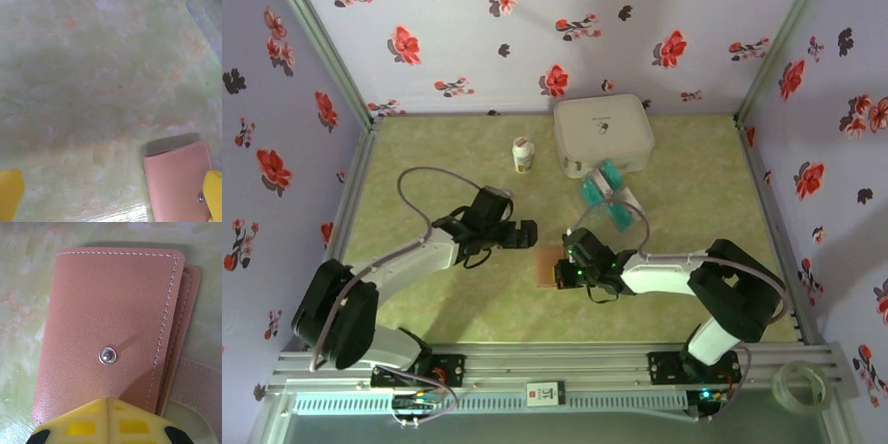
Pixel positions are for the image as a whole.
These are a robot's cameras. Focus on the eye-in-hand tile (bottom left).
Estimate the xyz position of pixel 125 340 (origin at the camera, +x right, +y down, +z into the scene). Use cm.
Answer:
(0.7, 0.3, 8.9)

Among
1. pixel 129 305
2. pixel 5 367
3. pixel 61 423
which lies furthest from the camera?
pixel 5 367

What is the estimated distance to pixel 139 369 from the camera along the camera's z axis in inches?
3.44

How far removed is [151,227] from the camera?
99mm

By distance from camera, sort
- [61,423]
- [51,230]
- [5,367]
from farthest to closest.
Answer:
1. [5,367]
2. [51,230]
3. [61,423]

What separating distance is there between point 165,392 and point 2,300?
0.146 m

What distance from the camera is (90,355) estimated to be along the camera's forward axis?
9.5cm

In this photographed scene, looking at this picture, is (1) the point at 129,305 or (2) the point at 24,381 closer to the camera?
(1) the point at 129,305

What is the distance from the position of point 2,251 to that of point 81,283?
107 mm

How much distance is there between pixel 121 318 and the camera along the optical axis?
90 millimetres

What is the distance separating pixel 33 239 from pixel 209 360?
0.142 m

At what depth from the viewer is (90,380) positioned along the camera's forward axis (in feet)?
0.310

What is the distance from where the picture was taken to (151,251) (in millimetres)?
87

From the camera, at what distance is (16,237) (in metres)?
0.148

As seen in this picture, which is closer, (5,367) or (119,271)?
(119,271)

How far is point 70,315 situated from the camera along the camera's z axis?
3.91 inches

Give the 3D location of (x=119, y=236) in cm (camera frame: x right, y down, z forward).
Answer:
(0.5, -5.5, 10.7)

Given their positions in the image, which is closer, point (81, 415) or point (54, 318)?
point (81, 415)

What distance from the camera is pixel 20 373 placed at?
5.64 inches

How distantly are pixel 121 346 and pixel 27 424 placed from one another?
10.7 cm

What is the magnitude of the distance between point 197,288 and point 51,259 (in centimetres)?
9.7

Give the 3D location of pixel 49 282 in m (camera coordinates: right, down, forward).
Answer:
(-0.044, -0.036, 0.130)

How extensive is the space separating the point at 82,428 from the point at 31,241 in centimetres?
13.6
